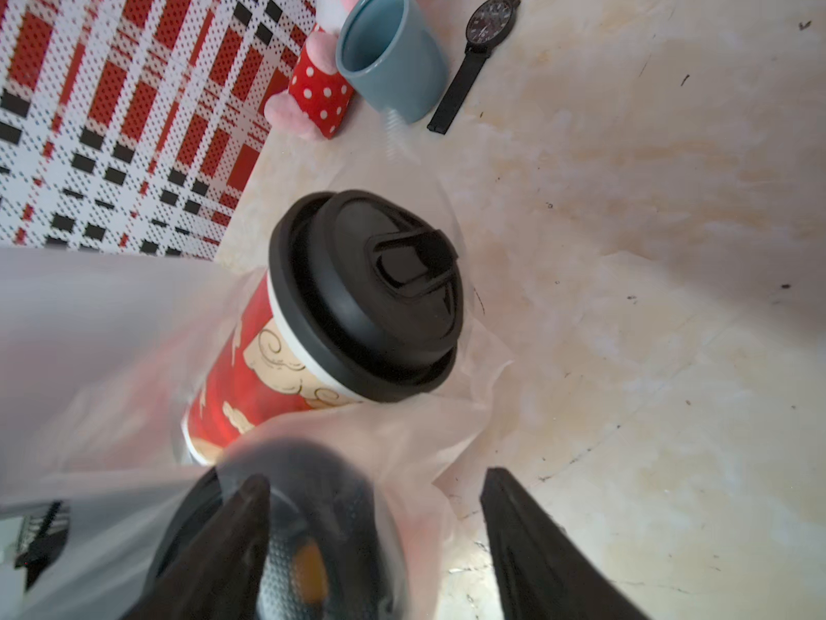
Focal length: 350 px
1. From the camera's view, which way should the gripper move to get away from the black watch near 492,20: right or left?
Left
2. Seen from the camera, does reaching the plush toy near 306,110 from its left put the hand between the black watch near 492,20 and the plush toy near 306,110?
No
